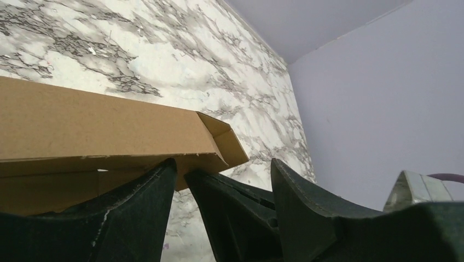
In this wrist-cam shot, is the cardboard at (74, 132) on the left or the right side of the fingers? Left
